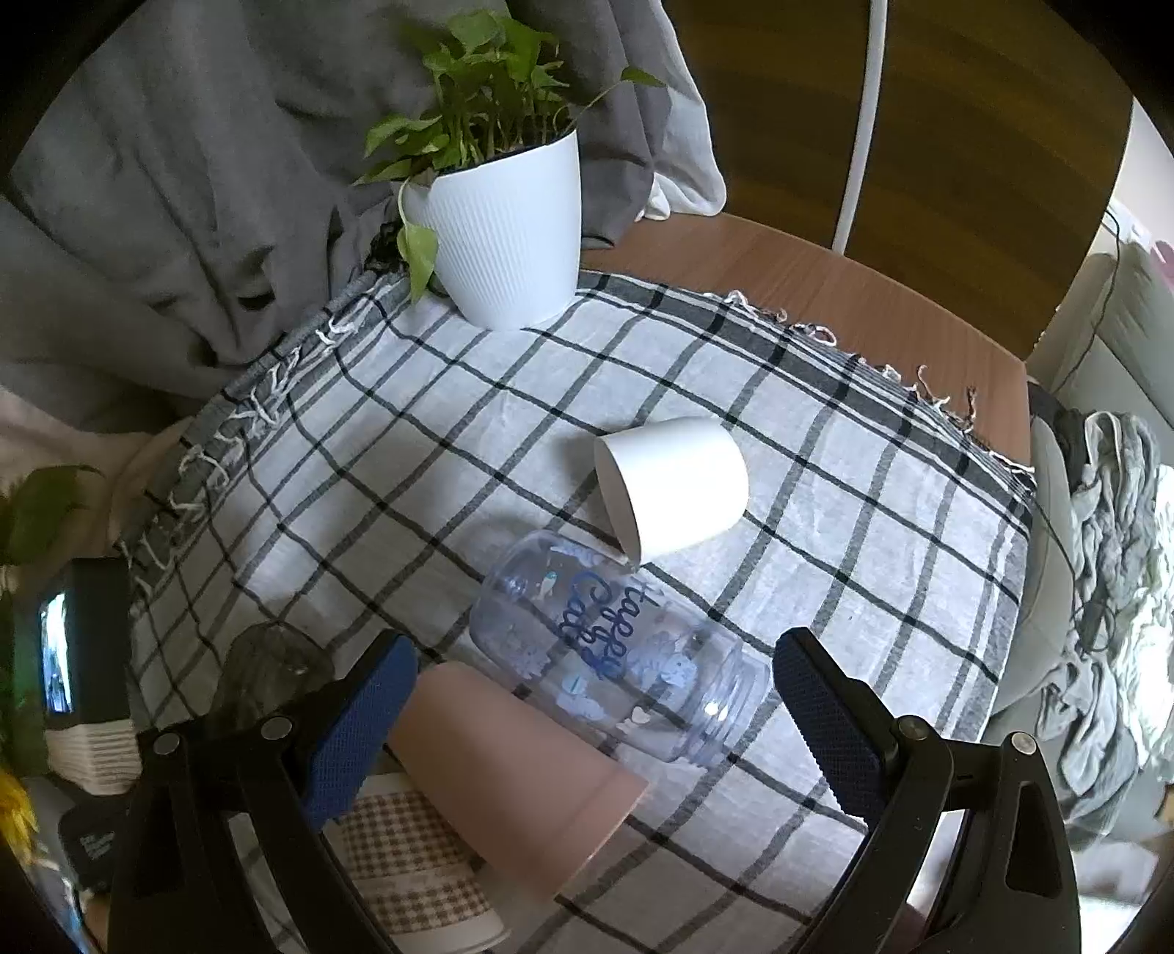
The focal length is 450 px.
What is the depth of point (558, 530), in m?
0.26
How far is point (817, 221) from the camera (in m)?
0.38
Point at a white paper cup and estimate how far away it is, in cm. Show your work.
Position in the image: (674, 485)
Opposite edges: (654, 423), (694, 543)
Apparent size = sqrt((694 - 654)**2 + (543 - 423)**2) = 126 px
Actual size ~ 6.1 cm
Distance from the camera = focal length * actual size / apparent size = 450 * 6.1 / 126 = 21.8 cm
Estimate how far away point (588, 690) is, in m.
0.16
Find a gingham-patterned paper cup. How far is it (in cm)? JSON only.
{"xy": [405, 859], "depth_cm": 13.7}
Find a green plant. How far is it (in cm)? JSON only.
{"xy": [467, 127], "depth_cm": 21.8}
